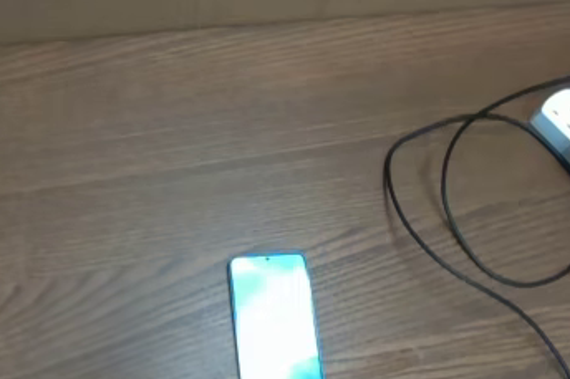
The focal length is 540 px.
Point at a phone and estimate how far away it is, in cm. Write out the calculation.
Location: (274, 316)
Opposite edges: (236, 345), (316, 334)
Span in the image = sqrt((316 - 236)**2 + (345 - 334)**2) = 81 px
Real span ~ 7.6 cm
Distance = focal length * real span / span in the image = 540 * 7.6 / 81 = 50.7 cm
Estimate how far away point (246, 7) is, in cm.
57.8
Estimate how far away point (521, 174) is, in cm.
60.4
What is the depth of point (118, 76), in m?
0.56
